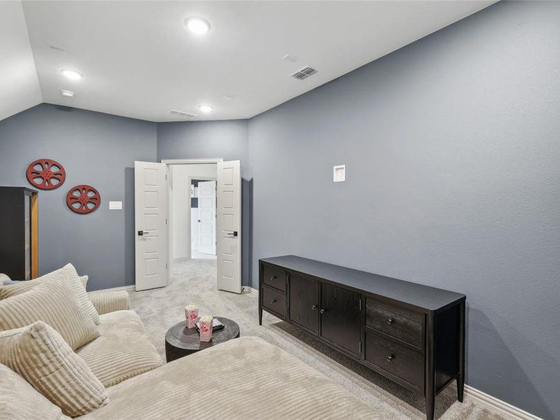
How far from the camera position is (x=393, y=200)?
8.75 ft

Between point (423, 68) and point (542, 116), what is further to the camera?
point (423, 68)

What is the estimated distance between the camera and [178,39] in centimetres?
242

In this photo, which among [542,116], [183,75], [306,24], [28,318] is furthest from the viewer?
[183,75]

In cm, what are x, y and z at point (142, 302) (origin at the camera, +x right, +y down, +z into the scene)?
(-192, 129, 397)

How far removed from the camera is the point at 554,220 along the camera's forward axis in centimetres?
182

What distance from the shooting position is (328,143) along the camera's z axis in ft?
10.9

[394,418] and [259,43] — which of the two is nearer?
[394,418]

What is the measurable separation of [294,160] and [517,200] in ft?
7.73

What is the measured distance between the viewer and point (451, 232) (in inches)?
89.5

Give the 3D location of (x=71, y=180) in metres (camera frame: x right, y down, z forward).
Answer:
(-3.06, -0.43, 4.15)

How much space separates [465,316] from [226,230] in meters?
3.29

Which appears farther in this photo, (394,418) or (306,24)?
(306,24)

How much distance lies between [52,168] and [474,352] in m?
5.24

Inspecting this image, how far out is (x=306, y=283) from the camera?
110 inches

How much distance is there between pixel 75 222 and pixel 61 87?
190cm

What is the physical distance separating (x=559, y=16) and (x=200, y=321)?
2.99 m

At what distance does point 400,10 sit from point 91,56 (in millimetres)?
2696

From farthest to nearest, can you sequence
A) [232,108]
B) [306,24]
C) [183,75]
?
[232,108] → [183,75] → [306,24]

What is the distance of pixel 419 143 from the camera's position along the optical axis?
248 centimetres

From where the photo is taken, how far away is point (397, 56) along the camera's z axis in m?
2.62

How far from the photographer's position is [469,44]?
2.17m

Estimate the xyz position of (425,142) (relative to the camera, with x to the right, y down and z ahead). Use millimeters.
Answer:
(1190, -555, 2440)
